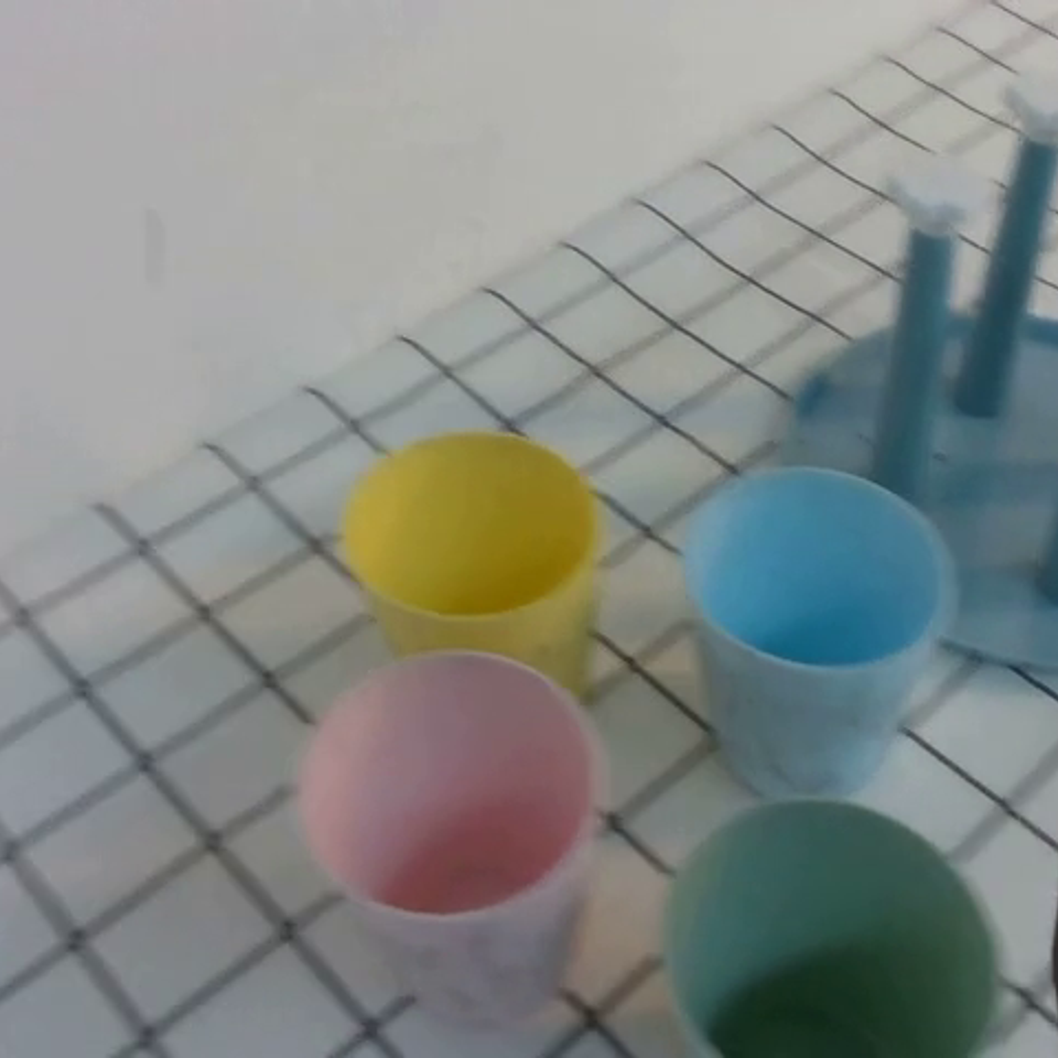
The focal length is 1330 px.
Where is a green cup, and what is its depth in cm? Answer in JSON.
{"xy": [823, 937], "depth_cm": 34.3}
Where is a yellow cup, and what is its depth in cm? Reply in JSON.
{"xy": [470, 527], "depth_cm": 43.3}
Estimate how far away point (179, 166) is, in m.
0.470
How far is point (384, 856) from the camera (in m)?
0.374
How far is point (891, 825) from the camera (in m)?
0.319
